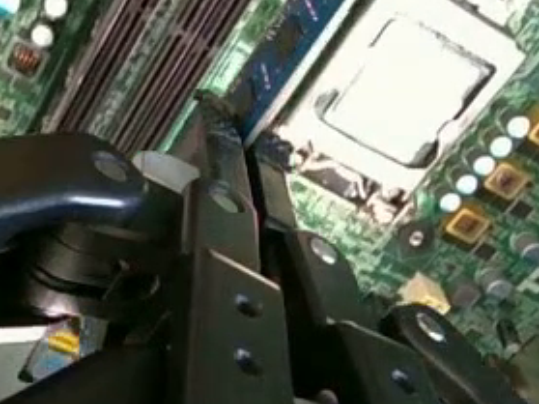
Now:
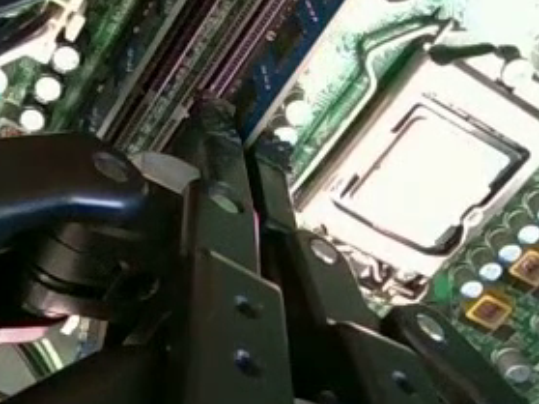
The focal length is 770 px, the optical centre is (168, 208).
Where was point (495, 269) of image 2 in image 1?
[471, 182]
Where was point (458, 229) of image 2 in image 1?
[435, 144]
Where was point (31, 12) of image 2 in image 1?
out of view
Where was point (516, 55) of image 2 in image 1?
out of view
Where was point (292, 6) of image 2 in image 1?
out of view
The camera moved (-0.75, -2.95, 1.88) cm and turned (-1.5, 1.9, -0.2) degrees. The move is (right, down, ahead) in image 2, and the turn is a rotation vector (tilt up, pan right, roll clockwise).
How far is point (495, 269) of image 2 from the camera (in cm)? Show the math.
Match in image 1: (471, 182)
Lens distortion: small
Corrected for the turn = (471, 182) rotated by (1.5, -1.9, 0.2) degrees = (442, 163)
Disparity in y = 163 - 269 = -106 px
Pixels from centre = 163 - 208 = -45 px
Depth = (focal length × move down - pixels from centre × move ahead) / disparity = (770 × (-2.95) - (-45) × 1.88) / (-106) = (-2271.5 - (-84.6)) / (-106) = -2186.9 / (-106) = 20.6 cm
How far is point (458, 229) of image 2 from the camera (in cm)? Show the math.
Match in image 1: (435, 144)
Lens distortion: small
Corrected for the turn = (435, 144) rotated by (1.5, -1.9, 0.2) degrees = (408, 125)
Disparity in y = 125 - 229 = -104 px
Pixels from centre = 125 - 208 = -83 px
Depth = (focal length × move down - pixels from centre × move ahead) / disparity = (770 × (-2.95) - (-83) × 1.88) / (-104) = (-2271.5 - (-156.04)) / (-104) = -2115.46 / (-104) = 20.3 cm
